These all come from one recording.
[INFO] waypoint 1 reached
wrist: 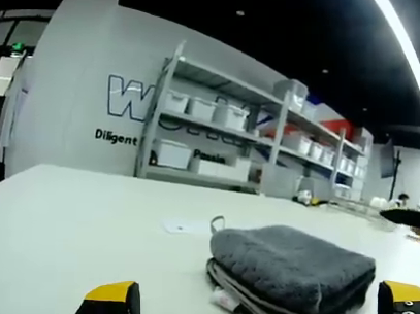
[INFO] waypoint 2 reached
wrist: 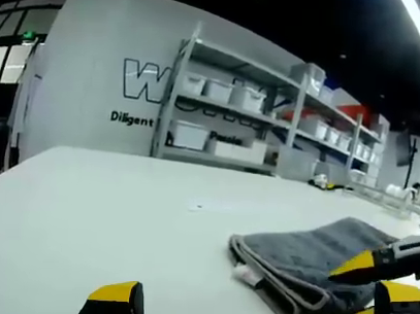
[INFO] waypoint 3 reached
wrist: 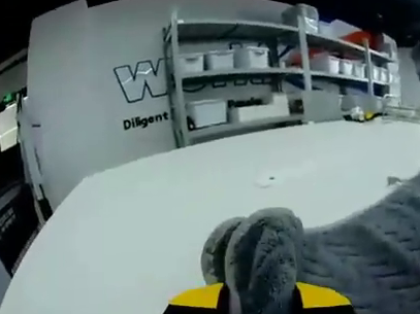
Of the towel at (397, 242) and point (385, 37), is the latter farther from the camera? Yep
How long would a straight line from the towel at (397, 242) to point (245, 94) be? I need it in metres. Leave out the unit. 2.82
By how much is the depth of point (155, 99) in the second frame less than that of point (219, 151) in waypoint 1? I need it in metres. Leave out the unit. 0.52
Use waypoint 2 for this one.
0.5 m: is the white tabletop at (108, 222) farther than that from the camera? Nope
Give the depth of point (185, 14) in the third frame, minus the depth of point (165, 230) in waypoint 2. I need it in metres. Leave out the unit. 2.07
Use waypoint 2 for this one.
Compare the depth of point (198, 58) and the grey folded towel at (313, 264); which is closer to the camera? grey folded towel at (313, 264)
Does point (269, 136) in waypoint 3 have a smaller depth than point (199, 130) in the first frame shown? Yep
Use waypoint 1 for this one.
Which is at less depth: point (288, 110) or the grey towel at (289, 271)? grey towel at (289, 271)
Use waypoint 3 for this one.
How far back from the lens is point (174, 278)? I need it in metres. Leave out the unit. 0.18
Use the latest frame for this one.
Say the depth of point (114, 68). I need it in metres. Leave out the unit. 2.20
